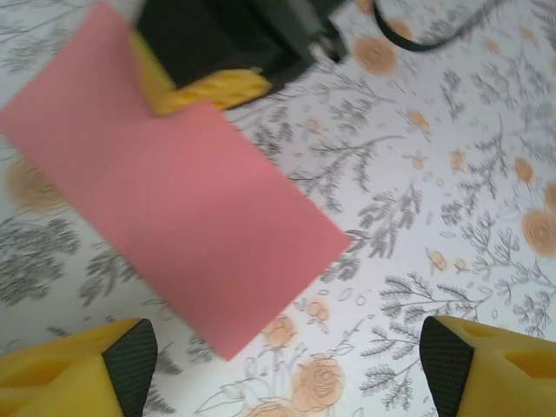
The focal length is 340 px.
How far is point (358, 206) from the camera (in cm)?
24.0
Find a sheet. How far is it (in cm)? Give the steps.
Location: (187, 221)
Edge pixels: (48, 65), (290, 302)
Span in the image = √((290 − 48)² + (302 − 65)²) = 339 px
Real span ≈ 21.0 cm
Depth = focal length × real span / span in the image = 340 × 21.0 / 339 = 21.1 cm
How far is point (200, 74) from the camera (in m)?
0.142
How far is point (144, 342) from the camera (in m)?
0.089
